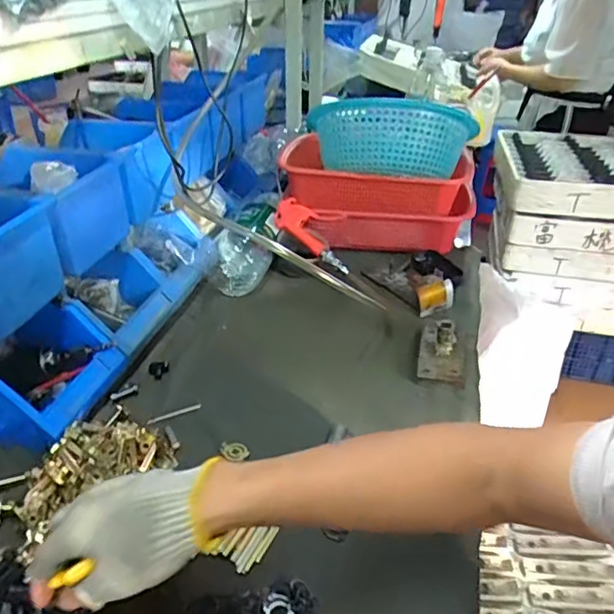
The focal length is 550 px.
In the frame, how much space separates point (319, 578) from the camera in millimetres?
497

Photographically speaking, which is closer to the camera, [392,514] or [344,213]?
[392,514]

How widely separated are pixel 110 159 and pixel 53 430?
1.145 feet

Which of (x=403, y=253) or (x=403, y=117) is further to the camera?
(x=403, y=253)

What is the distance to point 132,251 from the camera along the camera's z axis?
0.833 m

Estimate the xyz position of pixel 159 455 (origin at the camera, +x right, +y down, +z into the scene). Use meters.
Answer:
(-0.166, 0.168, 0.619)

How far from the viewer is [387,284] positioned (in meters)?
0.940

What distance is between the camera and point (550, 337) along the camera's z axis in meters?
1.614

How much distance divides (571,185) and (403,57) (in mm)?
1054

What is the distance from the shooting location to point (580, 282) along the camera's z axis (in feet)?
5.352

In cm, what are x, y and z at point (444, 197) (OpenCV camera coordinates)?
(23.8, -18.9, 94.6)

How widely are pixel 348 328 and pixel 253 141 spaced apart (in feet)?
1.903

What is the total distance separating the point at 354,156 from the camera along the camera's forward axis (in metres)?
0.950

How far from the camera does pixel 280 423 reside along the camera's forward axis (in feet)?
2.227

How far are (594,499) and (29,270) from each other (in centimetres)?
59.2

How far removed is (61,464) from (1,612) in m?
0.149

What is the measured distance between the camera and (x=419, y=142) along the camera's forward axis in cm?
92.6

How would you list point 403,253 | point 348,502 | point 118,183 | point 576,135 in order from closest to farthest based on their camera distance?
point 348,502 → point 118,183 → point 403,253 → point 576,135

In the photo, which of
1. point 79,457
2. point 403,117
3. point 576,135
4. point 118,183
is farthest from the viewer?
point 576,135

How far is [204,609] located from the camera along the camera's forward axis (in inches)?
18.70

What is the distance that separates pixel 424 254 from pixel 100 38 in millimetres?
634

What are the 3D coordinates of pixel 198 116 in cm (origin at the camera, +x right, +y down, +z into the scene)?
(-17.6, -30.9, 88.9)

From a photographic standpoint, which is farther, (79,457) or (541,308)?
(541,308)
